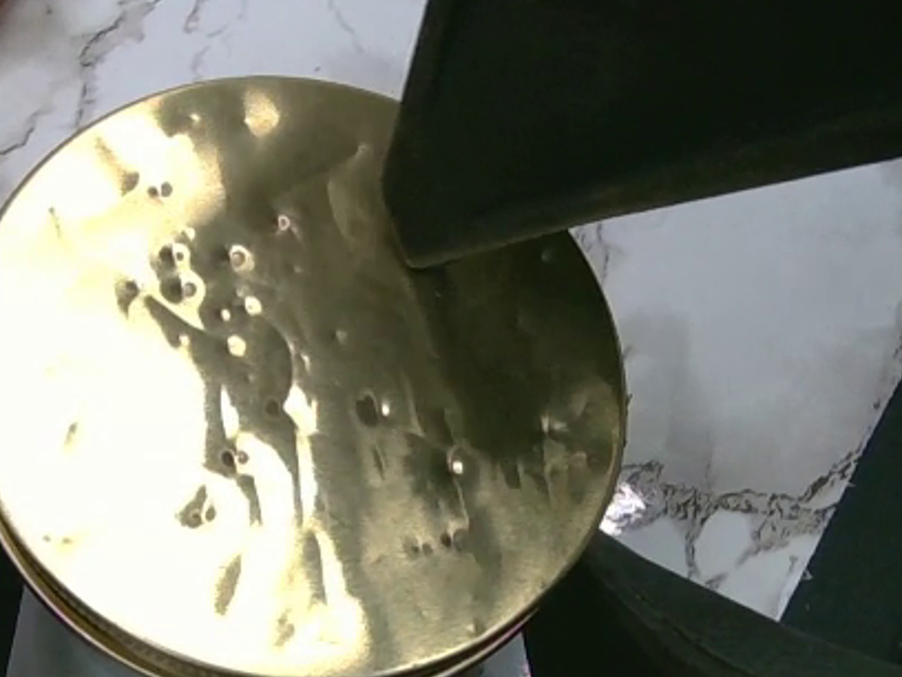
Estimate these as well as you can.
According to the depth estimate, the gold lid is 10 centimetres from the camera.
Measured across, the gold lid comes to 8 centimetres.
